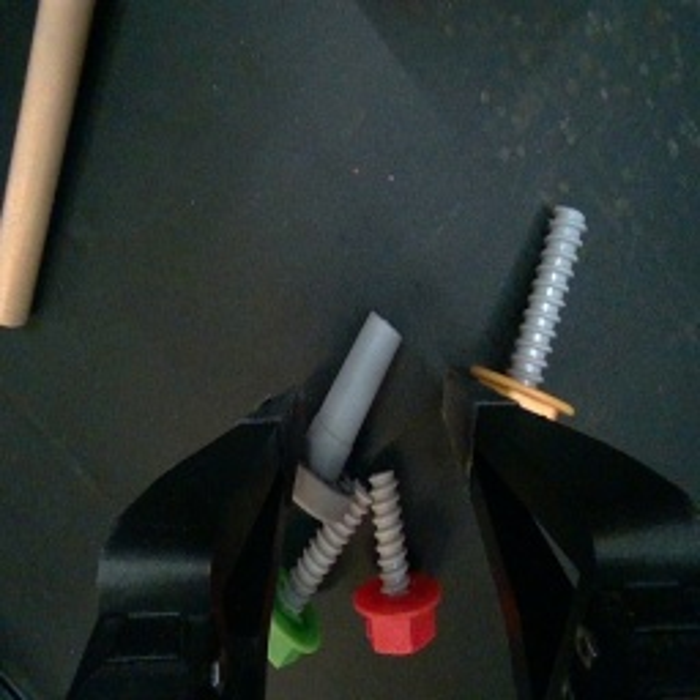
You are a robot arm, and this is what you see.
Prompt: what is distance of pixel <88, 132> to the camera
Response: I'd estimate 12.7 centimeters.

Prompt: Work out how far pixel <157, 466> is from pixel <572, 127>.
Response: 14.7 centimeters

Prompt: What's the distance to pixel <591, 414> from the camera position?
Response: Approximately 12.4 centimeters.

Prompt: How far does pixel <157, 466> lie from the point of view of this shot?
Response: Its depth is about 14.4 centimeters.

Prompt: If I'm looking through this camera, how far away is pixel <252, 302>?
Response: Around 13.0 centimeters.

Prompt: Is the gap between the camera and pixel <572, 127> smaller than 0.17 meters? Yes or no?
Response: yes

